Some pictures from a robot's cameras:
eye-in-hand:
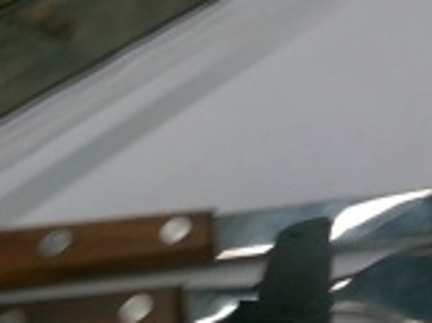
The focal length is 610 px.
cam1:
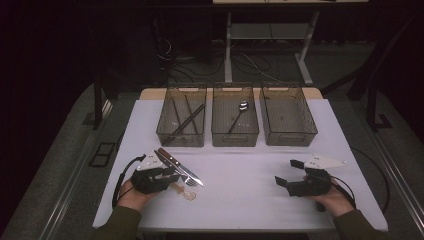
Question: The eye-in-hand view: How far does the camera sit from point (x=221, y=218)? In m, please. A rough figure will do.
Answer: 0.16 m

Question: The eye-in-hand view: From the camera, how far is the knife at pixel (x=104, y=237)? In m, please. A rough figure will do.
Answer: 0.15 m

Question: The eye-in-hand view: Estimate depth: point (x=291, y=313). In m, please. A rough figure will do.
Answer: 0.07 m

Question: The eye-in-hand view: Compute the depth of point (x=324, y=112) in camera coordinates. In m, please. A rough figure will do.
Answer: 0.18 m

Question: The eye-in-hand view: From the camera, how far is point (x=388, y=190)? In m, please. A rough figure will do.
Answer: 0.16 m

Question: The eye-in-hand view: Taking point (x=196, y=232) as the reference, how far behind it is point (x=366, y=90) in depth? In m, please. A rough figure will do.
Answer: 0.04 m

